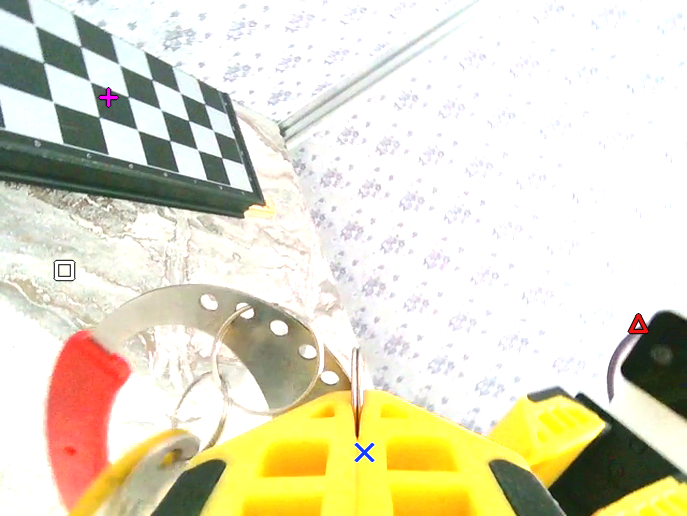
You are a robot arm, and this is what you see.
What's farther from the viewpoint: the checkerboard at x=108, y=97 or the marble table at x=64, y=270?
checkerboard
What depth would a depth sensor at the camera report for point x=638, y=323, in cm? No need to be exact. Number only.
61
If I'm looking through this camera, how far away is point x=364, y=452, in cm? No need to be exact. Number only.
7
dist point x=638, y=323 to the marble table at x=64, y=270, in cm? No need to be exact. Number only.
72
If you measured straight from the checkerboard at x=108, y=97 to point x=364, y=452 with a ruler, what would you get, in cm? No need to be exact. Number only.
45
